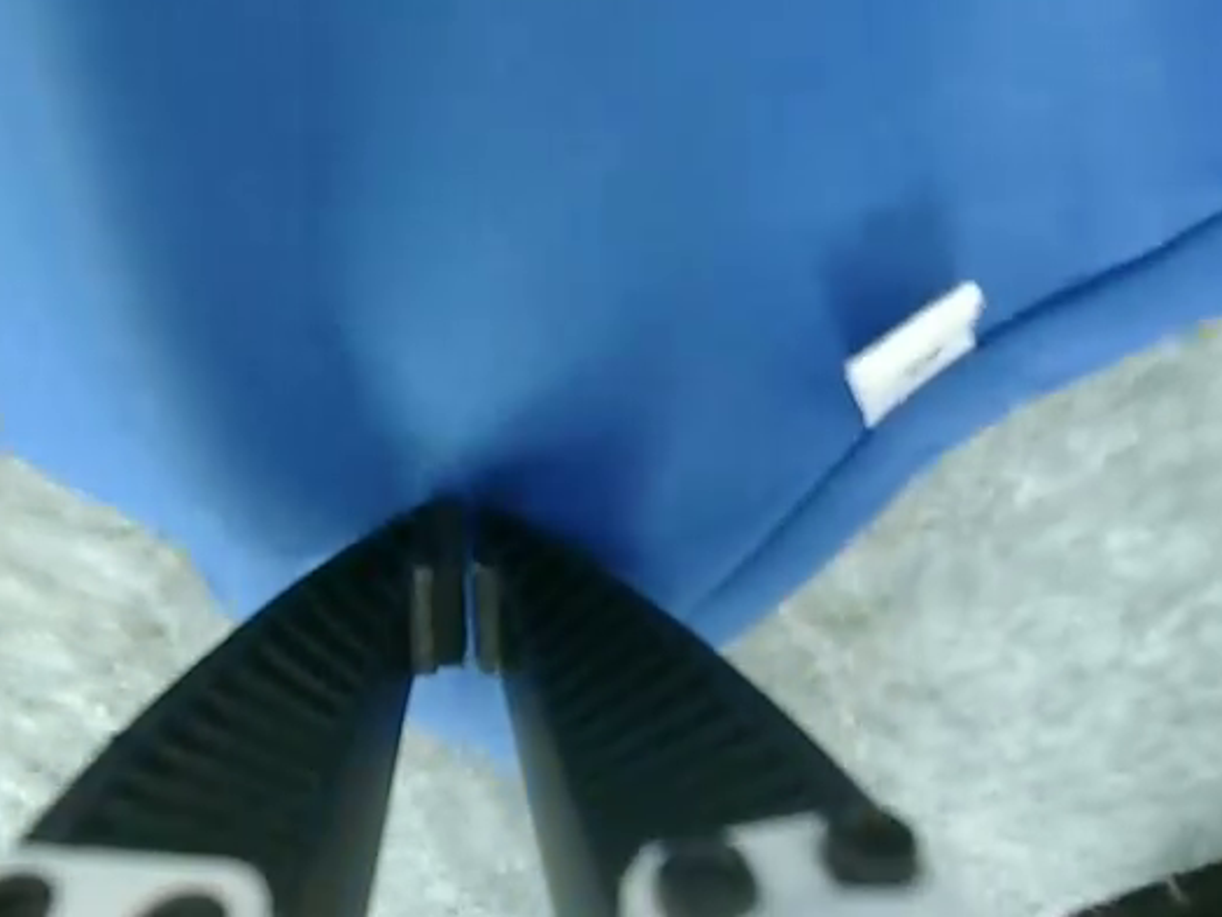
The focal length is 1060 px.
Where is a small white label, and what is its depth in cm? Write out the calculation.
Position in the image: (917, 355)
Endpoints: (853, 399), (983, 296)
Size in pixels = √((983 - 853)² + (399 - 296)²) = 166 px
Real size ≈ 1.9 cm
Distance from the camera = focal length × real size / size in pixels = 1060 × 1.9 / 166 = 12.1 cm
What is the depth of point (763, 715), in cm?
9.3
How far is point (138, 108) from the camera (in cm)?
10.5
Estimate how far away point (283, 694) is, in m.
0.096
